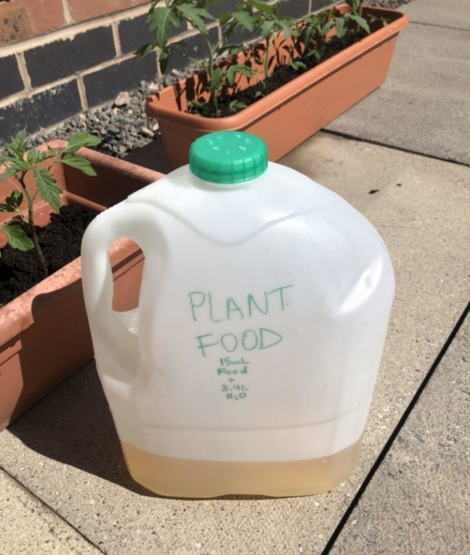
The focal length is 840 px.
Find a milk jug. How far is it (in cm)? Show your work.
Position in the image: (240, 326)
Endpoints: (234, 131), (246, 493)
Apparent span = sqrt((246 - 234)^2 + (493 - 131)^2) = 362 px
Physical span ≈ 23.1 cm
Depth = focal length * physical span / apparent span = 840 * 23.1 / 362 = 53.6 cm
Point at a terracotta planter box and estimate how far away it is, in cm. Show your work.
Position in the image: (287, 100)
Endpoints: (162, 139), (391, 57)
Apparent span = sqrt((391 - 162)^2 + (139 - 57)^2) = 243 px
Physical span ≈ 27.7 cm
Depth = focal length * physical span / apparent span = 840 * 27.7 / 243 = 95.8 cm
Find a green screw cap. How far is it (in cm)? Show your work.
Position in the image: (228, 157)
Endpoints: (189, 158), (267, 156)
Apparent span = sqrt((267 - 189)^2 + (158 - 156)^2) = 78 px
Physical span ≈ 4.8 cm
Depth = focal length * physical span / apparent span = 840 * 4.8 / 78 = 51.7 cm
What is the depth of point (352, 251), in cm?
53.0
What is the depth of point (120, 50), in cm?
102.7
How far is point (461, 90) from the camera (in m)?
1.138
